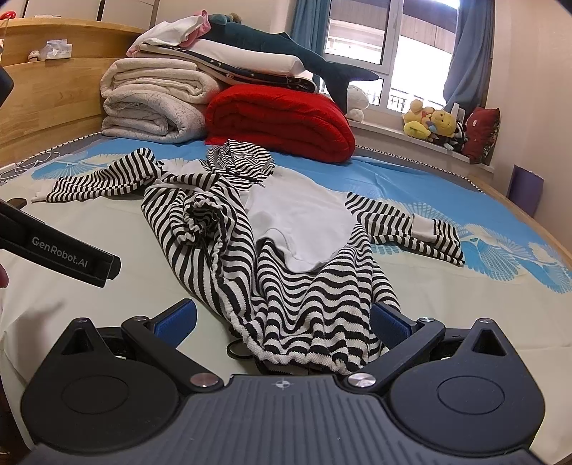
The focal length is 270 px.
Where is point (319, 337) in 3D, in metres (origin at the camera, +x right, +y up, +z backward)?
(0.029, -0.077, -0.201)

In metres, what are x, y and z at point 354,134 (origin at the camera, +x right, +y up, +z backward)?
(0.399, 0.587, -1.378)

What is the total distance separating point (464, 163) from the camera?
4.311ft

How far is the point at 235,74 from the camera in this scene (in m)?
0.940

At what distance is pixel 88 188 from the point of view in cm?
47.2

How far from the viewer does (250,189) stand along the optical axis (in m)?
0.572

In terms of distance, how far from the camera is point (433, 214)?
65.6 centimetres

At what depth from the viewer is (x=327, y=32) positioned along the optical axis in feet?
5.388

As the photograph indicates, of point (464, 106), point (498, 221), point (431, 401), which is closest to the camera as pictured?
point (431, 401)

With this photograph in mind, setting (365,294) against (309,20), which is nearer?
(365,294)

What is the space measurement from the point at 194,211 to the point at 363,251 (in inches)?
9.49

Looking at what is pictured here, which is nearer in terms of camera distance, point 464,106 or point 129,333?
point 129,333

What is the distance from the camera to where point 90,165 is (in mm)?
664

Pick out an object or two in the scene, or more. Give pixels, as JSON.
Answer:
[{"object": "wooden headboard", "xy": [47, 82]}]

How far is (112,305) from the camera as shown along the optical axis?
257 millimetres

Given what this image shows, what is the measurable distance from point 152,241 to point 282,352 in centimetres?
28.8

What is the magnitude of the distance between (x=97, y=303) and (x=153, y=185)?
0.304 m

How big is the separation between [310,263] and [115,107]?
3.910ft
